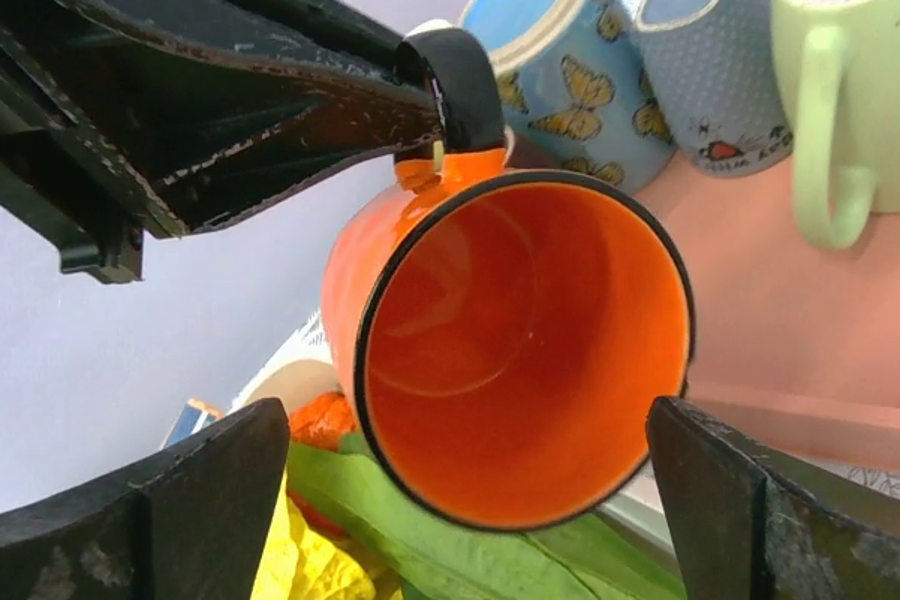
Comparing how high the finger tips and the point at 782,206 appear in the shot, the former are lower.
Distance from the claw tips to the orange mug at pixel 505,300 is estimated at 2.7 in.
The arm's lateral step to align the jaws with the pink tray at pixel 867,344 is 6.2 in to the right.
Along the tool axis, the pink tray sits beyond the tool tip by 3.0 in.
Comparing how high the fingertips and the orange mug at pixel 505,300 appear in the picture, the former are lower.
